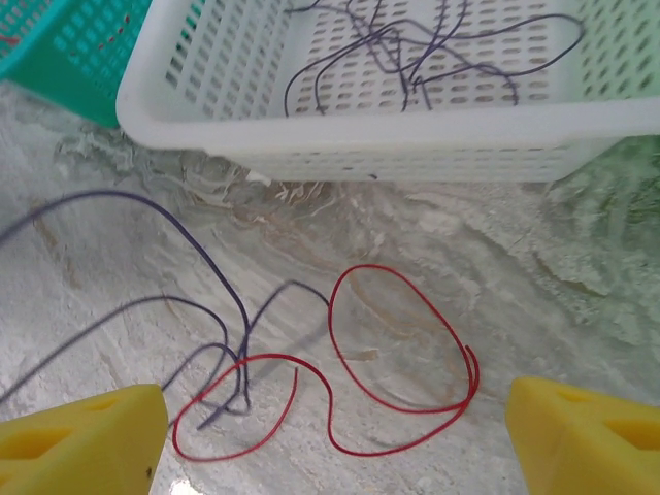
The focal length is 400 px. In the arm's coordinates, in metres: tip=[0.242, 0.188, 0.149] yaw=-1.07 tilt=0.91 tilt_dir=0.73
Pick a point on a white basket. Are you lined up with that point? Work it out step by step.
White basket: pixel (213, 62)
Going straight down, the gripper lands at: (408, 417)
Error right in the image ≈ -0.089 m
Error up in the image ≈ 0.202 m
Image right, in the arm's axes = (cos(yaw), sin(yaw)) = (cos(-1.07), sin(-1.07)) = (0.480, -0.877)
Image up, in the arm's axes = (-sin(yaw), cos(yaw)) = (0.877, 0.480)
Move = error right × image right + error up × image up = -0.089 × (0.480, -0.877) + 0.202 × (0.877, 0.480) = (0.134, 0.175) m
Target = tip + move = (0.242, 0.188) + (0.134, 0.175) = (0.376, 0.363) m
Length of the move = √(0.134² + 0.175²) = 0.220 m
Lined up (within 0.02 m)? 0.220 ≥ 0.02, so no
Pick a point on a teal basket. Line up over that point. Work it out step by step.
Teal basket: pixel (65, 48)
Going straight down, the gripper lands at: (408, 417)
Error right in the image ≈ -0.198 m
Error up in the image ≈ 0.236 m
Image right, in the arm's axes = (cos(yaw), sin(yaw)) = (cos(-1.07), sin(-1.07)) = (0.480, -0.877)
Image up, in the arm's axes = (-sin(yaw), cos(yaw)) = (0.877, 0.480)
Move = error right × image right + error up × image up = -0.198 × (0.480, -0.877) + 0.236 × (0.877, 0.480) = (0.112, 0.287) m
Target = tip + move = (0.242, 0.188) + (0.112, 0.287) = (0.354, 0.475) m
Length of the move = √(0.112² + 0.287²) = 0.308 m
Already lined up (within 0.02 m)? 0.308 ≥ 0.02, so no
